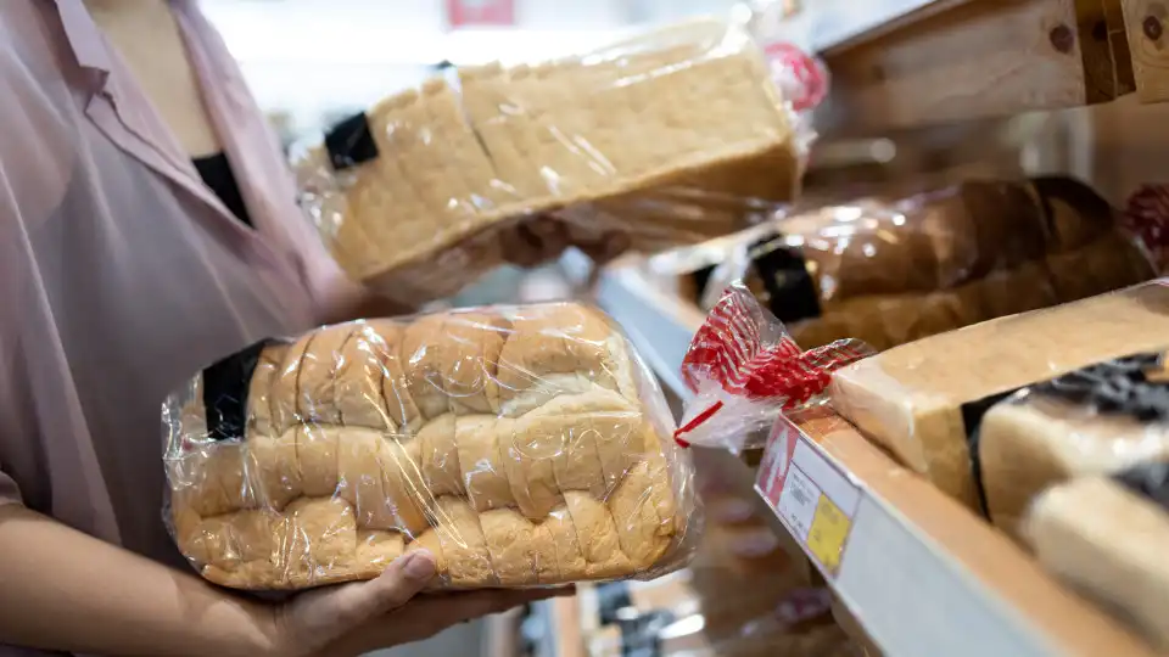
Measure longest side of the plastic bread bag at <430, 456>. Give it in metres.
~0.264 m

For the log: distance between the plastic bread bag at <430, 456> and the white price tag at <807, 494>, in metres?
~0.196 m

